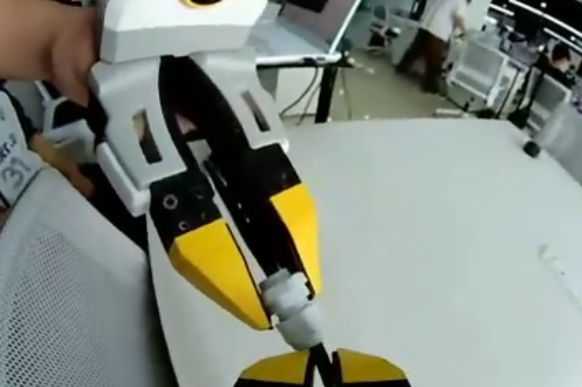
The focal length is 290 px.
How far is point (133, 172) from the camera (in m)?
0.093
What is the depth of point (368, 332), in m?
0.280
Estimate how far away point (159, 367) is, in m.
0.226
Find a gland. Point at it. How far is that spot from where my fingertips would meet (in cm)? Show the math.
Where the fingertips would meet: pixel (322, 343), depth ≈ 12.5 cm
Gland: pixel (288, 295), depth ≈ 11.0 cm
Forward = object depth - fingertip depth = 11.0 - 12.5 = -1.5 cm
Right of the fingertips ≈ -1.4 cm
Down from the fingertips ≈ -2.8 cm
Distance = √(forward² + right² + down²) = √((-1.5)² + (-1.4)² + (-2.8)²) = 3.5 cm
